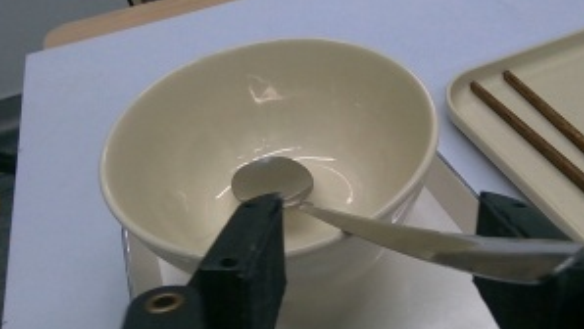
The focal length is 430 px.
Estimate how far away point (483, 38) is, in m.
0.309
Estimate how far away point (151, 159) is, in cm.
17.1
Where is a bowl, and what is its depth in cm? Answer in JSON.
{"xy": [312, 100], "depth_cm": 20.5}
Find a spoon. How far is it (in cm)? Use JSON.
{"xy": [518, 261], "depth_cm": 6.9}
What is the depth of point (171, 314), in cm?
6.6
